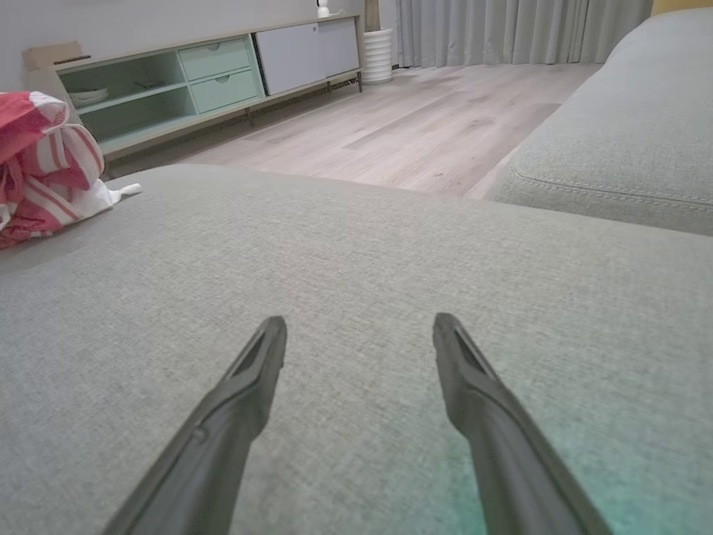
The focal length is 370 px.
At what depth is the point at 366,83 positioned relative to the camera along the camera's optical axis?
9.933ft

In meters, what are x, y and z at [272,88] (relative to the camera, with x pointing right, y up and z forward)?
(-0.484, 1.034, 2.194)

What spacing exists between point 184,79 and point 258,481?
2.134 meters

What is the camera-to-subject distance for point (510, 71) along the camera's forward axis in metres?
2.838

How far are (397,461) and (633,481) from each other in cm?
5.7

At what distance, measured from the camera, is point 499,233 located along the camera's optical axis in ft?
0.663

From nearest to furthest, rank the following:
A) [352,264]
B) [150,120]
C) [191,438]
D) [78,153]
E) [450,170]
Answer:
1. [191,438]
2. [352,264]
3. [78,153]
4. [450,170]
5. [150,120]

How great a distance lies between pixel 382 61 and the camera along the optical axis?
2.983 metres

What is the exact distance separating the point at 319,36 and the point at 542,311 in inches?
105.81

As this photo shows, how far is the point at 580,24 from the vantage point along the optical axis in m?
2.742

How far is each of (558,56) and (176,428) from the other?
364.3 centimetres

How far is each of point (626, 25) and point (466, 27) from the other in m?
1.187

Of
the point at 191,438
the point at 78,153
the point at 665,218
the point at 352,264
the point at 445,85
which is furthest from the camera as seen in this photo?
the point at 445,85

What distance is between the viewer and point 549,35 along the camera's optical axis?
9.484 feet

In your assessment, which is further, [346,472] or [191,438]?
[346,472]

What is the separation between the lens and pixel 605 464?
0.087 meters

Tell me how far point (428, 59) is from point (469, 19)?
1.520ft

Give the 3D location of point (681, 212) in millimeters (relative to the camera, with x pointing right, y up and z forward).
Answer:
(272, 47, 305)

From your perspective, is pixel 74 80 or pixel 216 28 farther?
pixel 216 28

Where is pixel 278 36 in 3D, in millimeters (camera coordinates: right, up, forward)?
(-440, 1290, 2136)

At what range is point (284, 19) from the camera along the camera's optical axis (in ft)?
8.265

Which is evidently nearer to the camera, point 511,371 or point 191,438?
point 191,438

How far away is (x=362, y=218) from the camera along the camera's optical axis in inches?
9.49
